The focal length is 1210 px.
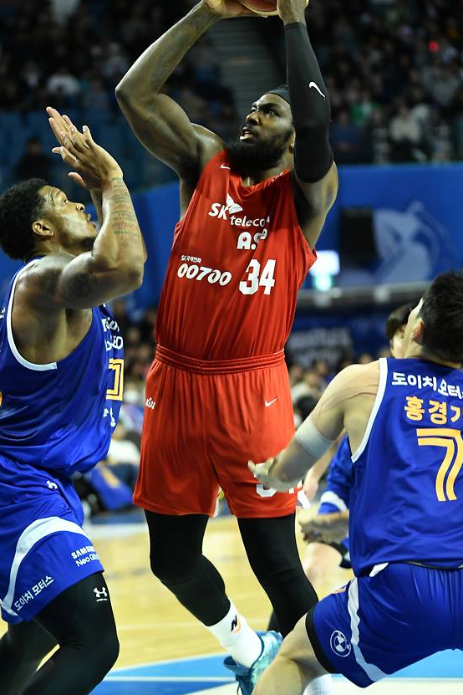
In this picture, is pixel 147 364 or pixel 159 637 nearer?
pixel 159 637

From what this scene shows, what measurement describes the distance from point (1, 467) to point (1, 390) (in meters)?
0.27

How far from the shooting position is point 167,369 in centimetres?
491

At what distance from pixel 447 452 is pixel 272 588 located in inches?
49.2

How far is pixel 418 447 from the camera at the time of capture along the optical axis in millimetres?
3687

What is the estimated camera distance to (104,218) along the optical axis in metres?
4.01

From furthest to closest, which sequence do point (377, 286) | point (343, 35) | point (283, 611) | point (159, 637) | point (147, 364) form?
point (343, 35) > point (377, 286) > point (147, 364) > point (159, 637) > point (283, 611)

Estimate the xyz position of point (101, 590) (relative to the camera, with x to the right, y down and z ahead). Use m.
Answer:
(-0.42, 0.78, 3.90)

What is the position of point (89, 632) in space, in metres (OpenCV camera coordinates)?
(-0.45, 0.89, 3.80)

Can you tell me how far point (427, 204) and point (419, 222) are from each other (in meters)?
0.31

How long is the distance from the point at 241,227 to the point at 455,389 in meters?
1.33

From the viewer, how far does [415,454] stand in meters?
3.68

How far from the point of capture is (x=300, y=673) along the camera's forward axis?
3717mm

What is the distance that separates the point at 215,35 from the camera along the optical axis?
79.2ft

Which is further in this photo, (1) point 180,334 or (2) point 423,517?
(1) point 180,334

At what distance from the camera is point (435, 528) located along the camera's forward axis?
11.9 ft

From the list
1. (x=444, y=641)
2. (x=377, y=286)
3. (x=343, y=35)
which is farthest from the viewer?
(x=343, y=35)

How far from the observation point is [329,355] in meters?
19.9

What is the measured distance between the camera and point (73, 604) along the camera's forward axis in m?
3.81

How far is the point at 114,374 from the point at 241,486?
0.74m

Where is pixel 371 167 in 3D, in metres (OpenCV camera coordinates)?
(2.22, -2.85, 19.16)

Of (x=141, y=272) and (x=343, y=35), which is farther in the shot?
(x=343, y=35)

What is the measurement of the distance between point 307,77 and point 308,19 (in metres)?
21.1
